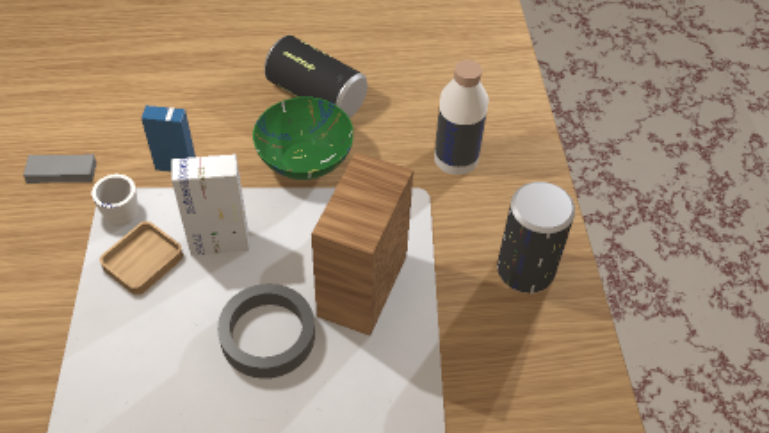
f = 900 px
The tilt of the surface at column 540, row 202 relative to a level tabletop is 0°.
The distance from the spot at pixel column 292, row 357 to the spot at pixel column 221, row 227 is 16.9 cm.
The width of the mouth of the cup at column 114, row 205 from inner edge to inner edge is 3.9 cm.
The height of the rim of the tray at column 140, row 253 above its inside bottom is 1.2 cm.
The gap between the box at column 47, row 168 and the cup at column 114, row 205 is 4.2 cm.
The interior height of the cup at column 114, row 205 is 4.1 cm.
